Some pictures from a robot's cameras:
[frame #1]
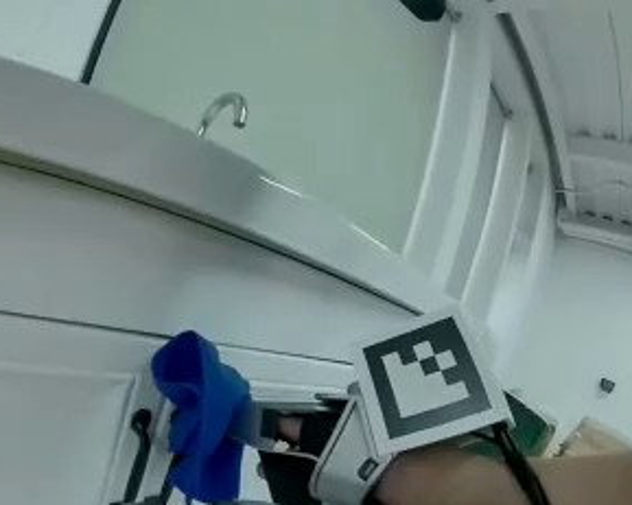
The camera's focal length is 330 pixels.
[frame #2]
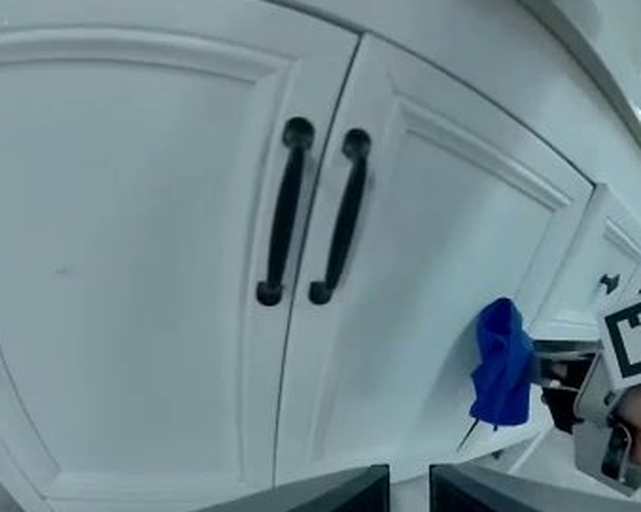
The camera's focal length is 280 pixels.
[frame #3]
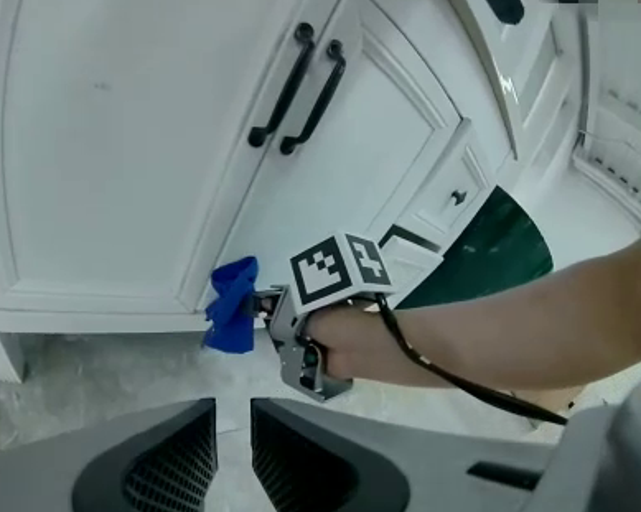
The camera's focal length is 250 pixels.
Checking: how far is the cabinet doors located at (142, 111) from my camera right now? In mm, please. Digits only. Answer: 158
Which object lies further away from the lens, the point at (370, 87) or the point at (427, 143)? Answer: point at (427, 143)
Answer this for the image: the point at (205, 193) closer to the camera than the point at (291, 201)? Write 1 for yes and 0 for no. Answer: 1
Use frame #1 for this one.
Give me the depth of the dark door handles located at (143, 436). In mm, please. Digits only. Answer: 215
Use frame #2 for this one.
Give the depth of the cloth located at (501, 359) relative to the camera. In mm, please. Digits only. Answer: 232
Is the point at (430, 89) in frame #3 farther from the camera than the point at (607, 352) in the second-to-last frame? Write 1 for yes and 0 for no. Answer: 1
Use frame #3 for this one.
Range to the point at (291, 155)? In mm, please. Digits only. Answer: 273
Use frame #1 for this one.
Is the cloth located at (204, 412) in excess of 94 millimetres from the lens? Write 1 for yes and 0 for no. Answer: 1
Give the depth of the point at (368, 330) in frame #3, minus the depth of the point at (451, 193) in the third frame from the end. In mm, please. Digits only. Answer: -1676
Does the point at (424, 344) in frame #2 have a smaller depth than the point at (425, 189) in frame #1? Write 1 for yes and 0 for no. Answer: 1
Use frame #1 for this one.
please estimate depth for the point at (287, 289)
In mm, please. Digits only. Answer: 309
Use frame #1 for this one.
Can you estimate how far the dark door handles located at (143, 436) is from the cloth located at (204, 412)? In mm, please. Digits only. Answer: 77
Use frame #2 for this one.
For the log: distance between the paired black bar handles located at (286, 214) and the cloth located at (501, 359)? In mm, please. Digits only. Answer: 241
